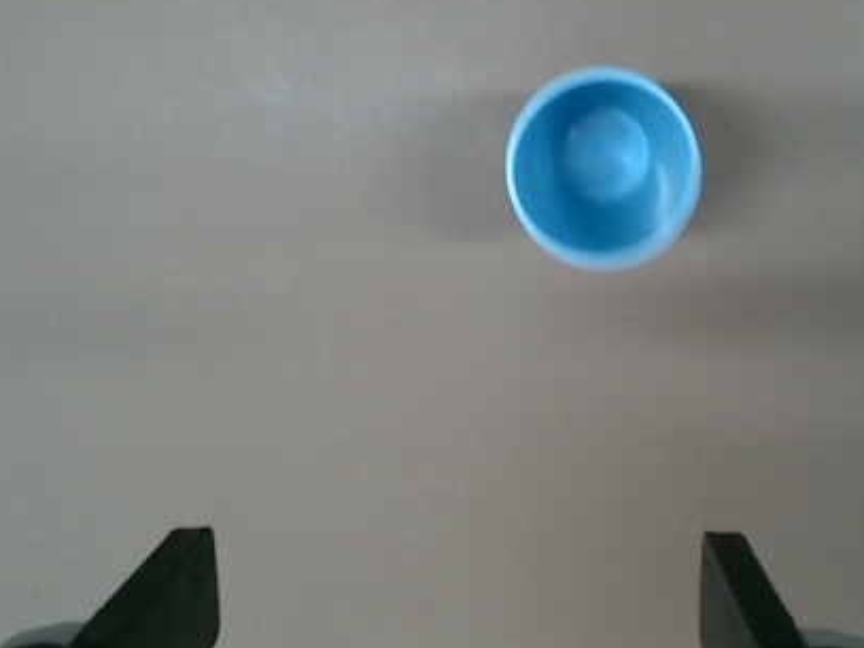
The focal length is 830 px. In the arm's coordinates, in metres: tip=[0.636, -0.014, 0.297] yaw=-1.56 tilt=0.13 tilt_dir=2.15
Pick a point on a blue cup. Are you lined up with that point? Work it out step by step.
Blue cup: at (603, 158)
Going straight down, the gripper lands at: (551, 297)
Gap right in the picture ≈ 0.028 m
Gap up in the picture ≈ 0.076 m
Picture right, in the arm's axes = (cos(yaw), sin(yaw)) = (cos(-1.56), sin(-1.56)) = (0.011, -1.000)
Picture up, in the arm's axes = (-sin(yaw), cos(yaw)) = (1.000, 0.011)
Move = gap right × picture right + gap up × picture up = 0.028 × (0.011, -1.000) + 0.076 × (1.000, 0.011) = (0.076, -0.027) m
New position = tip + move = (0.636, -0.014) + (0.076, -0.027) = (0.712, -0.041) m
Length of the move = √(0.076² + (-0.027)²) = 0.081 m
Lined up (within 0.02 m)? 0.081 ≥ 0.02, so no
